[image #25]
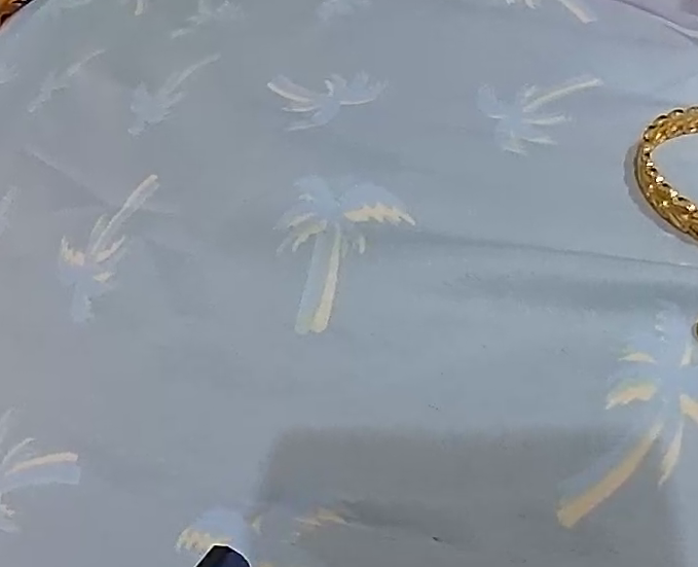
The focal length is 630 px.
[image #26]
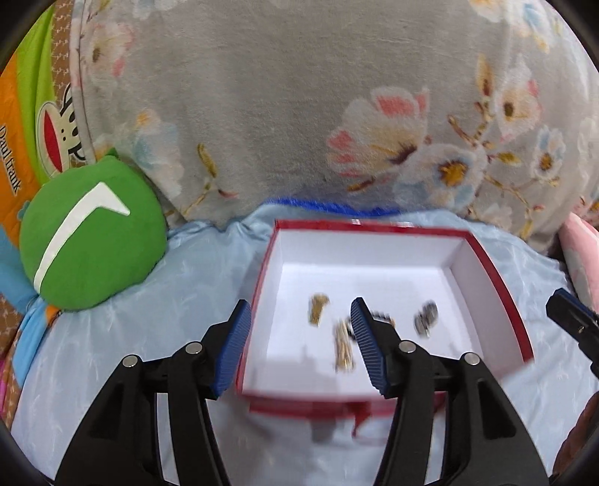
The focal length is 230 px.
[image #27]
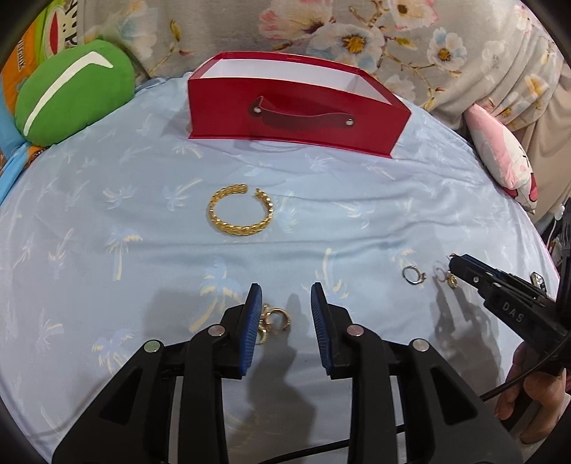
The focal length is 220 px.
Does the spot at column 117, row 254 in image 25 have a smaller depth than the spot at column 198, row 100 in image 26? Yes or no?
yes
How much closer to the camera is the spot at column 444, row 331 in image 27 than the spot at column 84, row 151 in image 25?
10.7 centimetres
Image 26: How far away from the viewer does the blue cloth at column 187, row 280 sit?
approx. 34.4 centimetres
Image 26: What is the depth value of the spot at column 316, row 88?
approx. 29.2 centimetres
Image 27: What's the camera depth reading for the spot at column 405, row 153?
approx. 35.5 centimetres
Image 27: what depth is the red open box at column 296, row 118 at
approx. 24.2 centimetres
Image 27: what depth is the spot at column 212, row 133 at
approx. 28.0 centimetres
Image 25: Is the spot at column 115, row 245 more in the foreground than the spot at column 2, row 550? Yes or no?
no
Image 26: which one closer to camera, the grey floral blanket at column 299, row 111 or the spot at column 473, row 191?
the grey floral blanket at column 299, row 111
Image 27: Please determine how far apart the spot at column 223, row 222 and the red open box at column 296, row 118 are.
approx. 15.7 centimetres
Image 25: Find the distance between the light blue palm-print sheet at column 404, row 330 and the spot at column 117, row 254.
approx. 10.6 centimetres
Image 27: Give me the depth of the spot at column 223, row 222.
approx. 18.4 centimetres
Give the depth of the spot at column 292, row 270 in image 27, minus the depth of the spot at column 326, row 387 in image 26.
-5.9 centimetres
